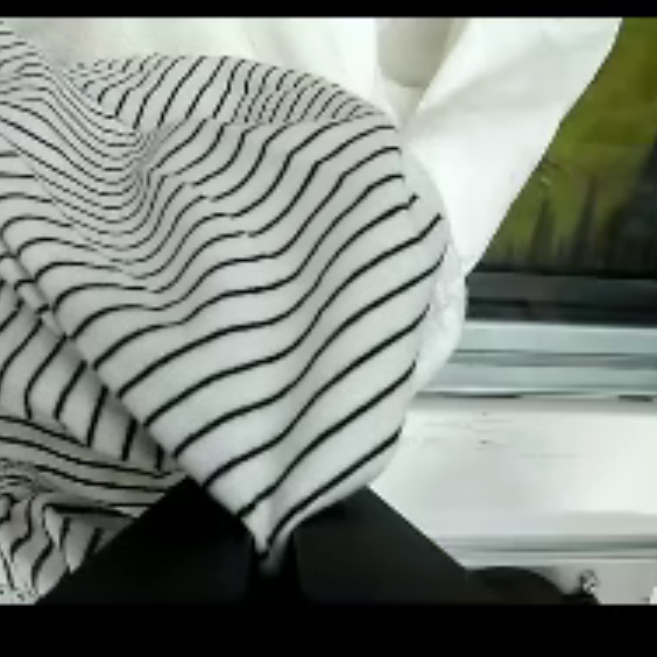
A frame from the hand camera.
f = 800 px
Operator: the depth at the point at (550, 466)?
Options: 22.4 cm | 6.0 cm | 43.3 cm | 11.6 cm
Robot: 43.3 cm
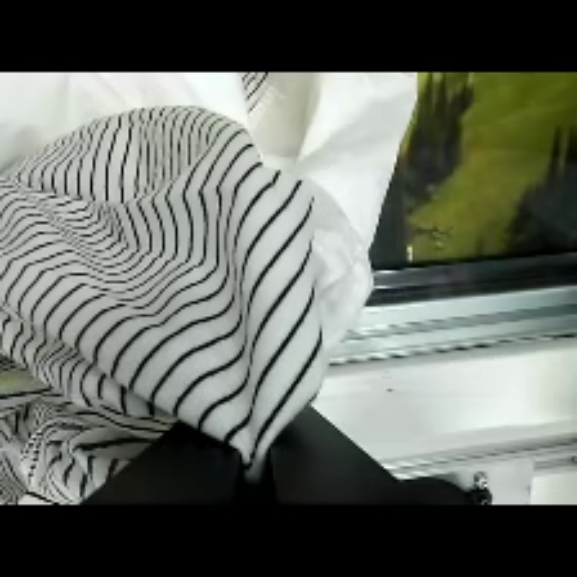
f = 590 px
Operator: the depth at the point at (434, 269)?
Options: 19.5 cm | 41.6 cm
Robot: 41.6 cm
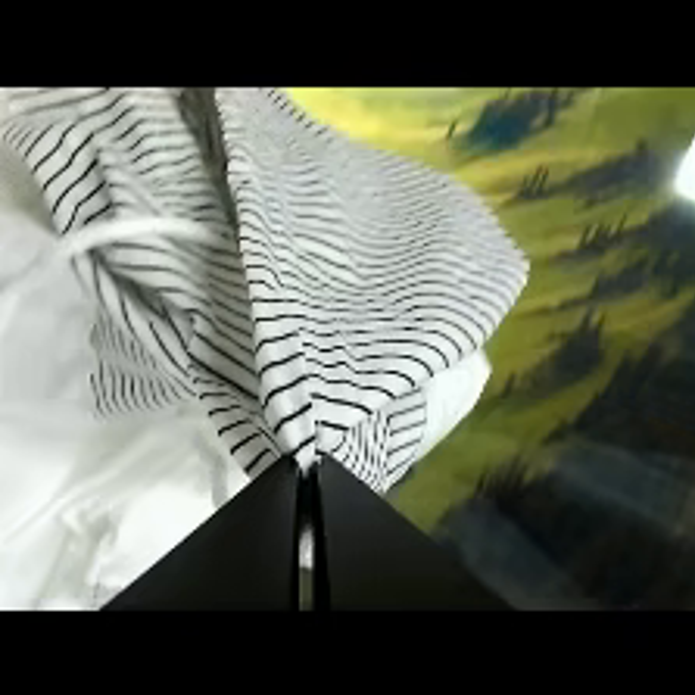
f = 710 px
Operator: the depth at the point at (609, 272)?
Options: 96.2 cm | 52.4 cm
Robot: 52.4 cm
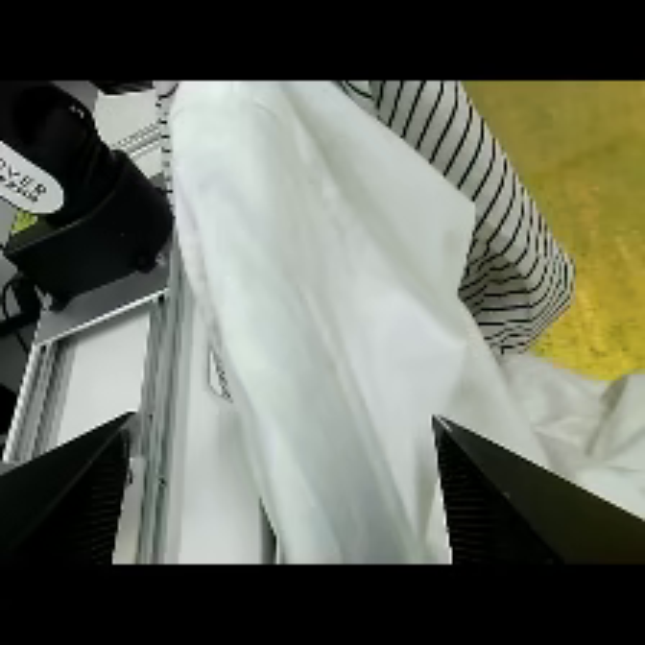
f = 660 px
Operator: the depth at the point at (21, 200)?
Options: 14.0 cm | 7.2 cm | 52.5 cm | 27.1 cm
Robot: 52.5 cm
